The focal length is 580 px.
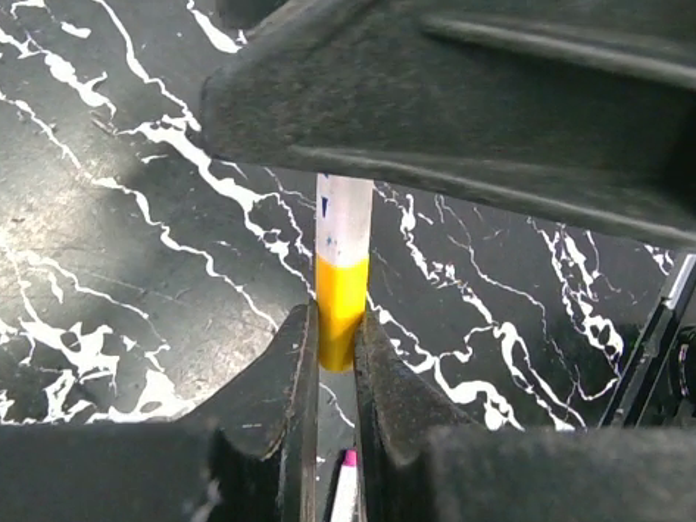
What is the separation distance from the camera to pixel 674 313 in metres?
0.440

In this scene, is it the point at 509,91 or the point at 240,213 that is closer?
the point at 509,91

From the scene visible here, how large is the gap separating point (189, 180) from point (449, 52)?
0.670 ft

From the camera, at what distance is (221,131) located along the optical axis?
0.084 m

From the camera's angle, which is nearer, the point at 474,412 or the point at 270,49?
the point at 270,49

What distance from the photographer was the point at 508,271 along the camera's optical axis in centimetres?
36.1

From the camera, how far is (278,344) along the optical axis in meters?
0.116

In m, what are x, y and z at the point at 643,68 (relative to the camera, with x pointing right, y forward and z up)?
(0.041, 0.078, 0.026)

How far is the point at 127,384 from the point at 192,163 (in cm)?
10.2

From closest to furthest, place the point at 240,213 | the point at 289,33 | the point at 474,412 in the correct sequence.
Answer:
the point at 289,33, the point at 240,213, the point at 474,412

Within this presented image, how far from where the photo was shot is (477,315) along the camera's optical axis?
344 millimetres

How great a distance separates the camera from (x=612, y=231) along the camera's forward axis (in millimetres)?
89

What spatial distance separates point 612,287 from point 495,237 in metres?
0.115

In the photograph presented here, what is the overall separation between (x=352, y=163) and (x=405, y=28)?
0.82 inches

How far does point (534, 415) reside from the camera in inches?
14.09

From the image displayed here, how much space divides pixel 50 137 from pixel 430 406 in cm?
21.6

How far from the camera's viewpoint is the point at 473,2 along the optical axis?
77 millimetres

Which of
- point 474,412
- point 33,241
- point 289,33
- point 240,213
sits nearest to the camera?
point 289,33

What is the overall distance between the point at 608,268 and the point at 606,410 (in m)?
0.099

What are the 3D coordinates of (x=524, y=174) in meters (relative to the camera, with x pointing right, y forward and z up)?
(0.028, 0.091, 0.014)

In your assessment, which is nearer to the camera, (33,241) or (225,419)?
(225,419)

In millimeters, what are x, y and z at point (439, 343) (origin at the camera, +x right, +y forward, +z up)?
(51, 327, -46)

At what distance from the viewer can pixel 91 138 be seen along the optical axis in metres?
0.245
